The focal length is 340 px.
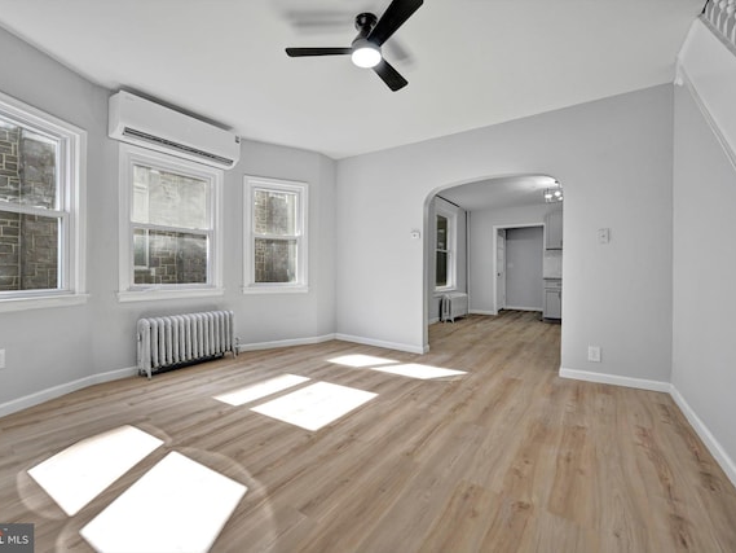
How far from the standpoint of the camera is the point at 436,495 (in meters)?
1.68

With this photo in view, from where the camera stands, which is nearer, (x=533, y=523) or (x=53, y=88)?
(x=533, y=523)

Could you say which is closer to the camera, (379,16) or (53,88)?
(379,16)

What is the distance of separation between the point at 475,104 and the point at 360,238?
2273mm

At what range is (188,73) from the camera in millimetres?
2899

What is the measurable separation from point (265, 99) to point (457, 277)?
6021 mm

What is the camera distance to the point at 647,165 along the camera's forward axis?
3.15 metres

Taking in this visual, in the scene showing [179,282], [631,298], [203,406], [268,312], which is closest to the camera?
[203,406]

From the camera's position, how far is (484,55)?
8.78 feet

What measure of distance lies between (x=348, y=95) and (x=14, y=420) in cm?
373

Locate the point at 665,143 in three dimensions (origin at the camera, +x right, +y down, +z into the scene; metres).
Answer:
(2.60, -1.17, 3.07)

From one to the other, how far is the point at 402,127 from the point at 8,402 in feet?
14.4

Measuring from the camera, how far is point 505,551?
4.42 feet

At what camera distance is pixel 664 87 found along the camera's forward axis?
122 inches

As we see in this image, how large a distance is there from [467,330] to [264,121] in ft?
15.6

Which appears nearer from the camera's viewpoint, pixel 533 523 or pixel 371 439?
pixel 533 523

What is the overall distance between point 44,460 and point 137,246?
218cm

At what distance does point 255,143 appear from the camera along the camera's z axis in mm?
4443

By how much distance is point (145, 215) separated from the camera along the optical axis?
3555 mm

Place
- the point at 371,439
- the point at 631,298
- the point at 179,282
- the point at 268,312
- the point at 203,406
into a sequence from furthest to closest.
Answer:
the point at 268,312
the point at 179,282
the point at 631,298
the point at 203,406
the point at 371,439

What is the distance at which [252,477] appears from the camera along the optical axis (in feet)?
5.85

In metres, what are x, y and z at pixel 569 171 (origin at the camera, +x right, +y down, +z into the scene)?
(2.04, -1.06, 3.52)

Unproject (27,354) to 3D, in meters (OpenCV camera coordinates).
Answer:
(-2.66, 0.61, 2.58)
